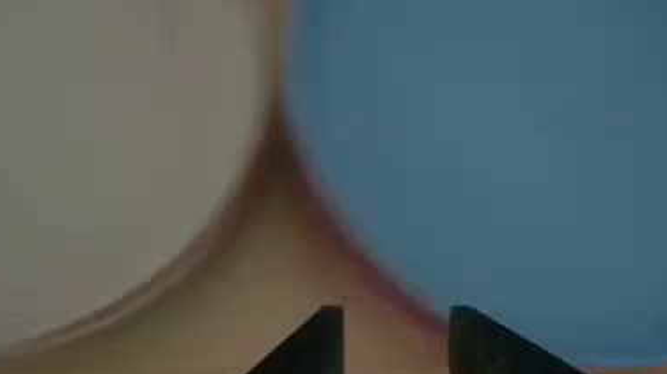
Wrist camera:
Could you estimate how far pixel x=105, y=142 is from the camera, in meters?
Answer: Maybe 0.232 m.
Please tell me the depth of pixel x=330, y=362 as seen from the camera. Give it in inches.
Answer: 3.2 in from the camera.
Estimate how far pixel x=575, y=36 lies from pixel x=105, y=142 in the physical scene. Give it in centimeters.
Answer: roughly 20.0 cm
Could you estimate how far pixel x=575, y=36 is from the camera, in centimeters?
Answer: The camera is 24.9 cm from pixel x=575, y=36.
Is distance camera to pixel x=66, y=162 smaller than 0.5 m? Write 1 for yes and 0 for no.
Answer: 1
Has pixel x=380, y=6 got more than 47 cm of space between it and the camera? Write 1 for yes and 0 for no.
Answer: 0
